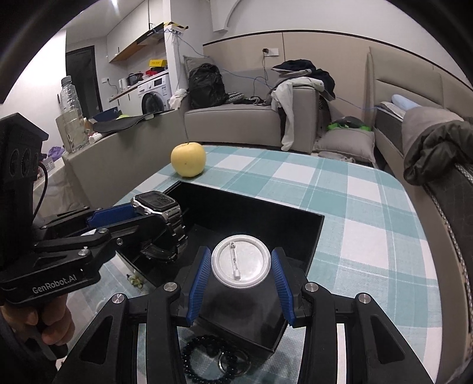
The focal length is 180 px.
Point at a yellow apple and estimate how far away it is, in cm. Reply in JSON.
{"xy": [188, 156], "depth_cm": 33.9}
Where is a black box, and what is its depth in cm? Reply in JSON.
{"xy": [247, 317], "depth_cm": 14.7}
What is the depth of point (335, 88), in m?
1.339
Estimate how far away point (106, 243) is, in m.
0.089
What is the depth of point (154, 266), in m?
0.195
